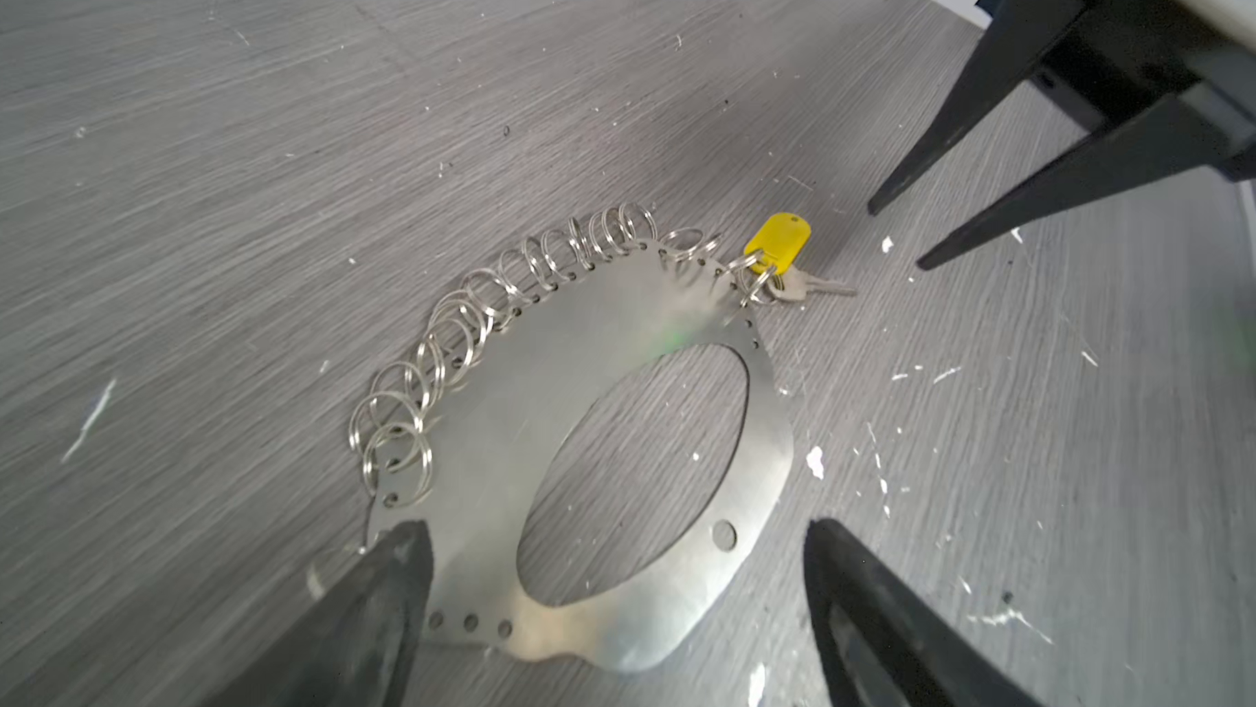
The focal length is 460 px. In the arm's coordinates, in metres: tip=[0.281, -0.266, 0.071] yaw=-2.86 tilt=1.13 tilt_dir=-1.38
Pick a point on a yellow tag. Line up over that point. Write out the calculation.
Yellow tag: pixel (782, 236)
Going straight down, the gripper lands at: (571, 588)
Error right in the picture ≈ 0.100 m
Error up in the picture ≈ 0.145 m
Picture right, in the arm's axes = (cos(yaw), sin(yaw)) = (cos(-2.86), sin(-2.86)) = (-0.961, -0.278)
Picture up, in the arm's axes = (-sin(yaw), cos(yaw)) = (0.278, -0.961)
Move = error right × picture right + error up × picture up = 0.100 × (-0.961, -0.278) + 0.145 × (0.278, -0.961) = (-0.056, -0.167) m
Goal = tip + move = (0.281, -0.266) + (-0.056, -0.167) = (0.225, -0.433) m
Distance to move = √((-0.056)² + (-0.167)²) = 0.176 m
Lined up already (within 0.02 m)? 0.176 ≥ 0.02, so no
